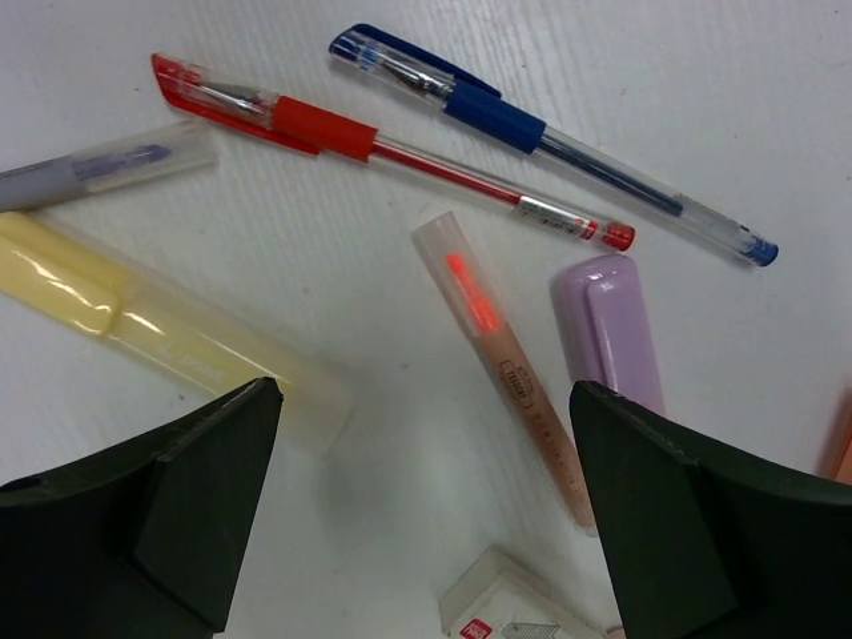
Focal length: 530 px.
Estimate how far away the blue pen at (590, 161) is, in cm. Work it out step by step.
Actual size ≈ 14.7 cm
Opposite edges: (342, 34), (776, 256)
Size in the image = √((776 − 342)² + (256 − 34)²) = 487 px
Depth = focal length × actual size ÷ size in the image = 530 × 14.7 ÷ 487 = 16.0 cm
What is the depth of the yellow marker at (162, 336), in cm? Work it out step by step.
Actual size ≈ 2.4 cm
Opposite edges: (149, 363), (185, 293)
Size in the image = √((185 − 149)² + (363 − 293)²) = 79 px
Depth = focal length × actual size ÷ size in the image = 530 × 2.4 ÷ 79 = 16.1 cm
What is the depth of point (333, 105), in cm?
15.5
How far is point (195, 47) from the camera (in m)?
0.151
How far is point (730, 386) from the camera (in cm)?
17.6
